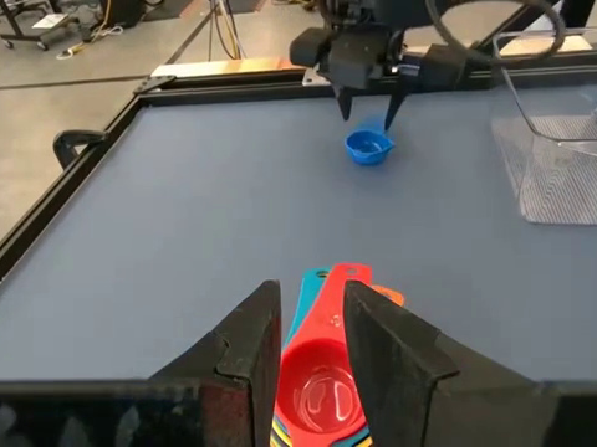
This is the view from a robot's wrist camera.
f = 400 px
<question>What's the depth to the red cup near (320,388) (m)?</question>
<answer>Looks like 0.24 m.</answer>
<question>The point at (197,81) vs the point at (101,118), which is nearer the lens?</question>
<answer>It's the point at (197,81).</answer>
<question>Find the distance between the point at (156,86) and the camera. Measure in m.</question>
<answer>Roughly 0.71 m.</answer>
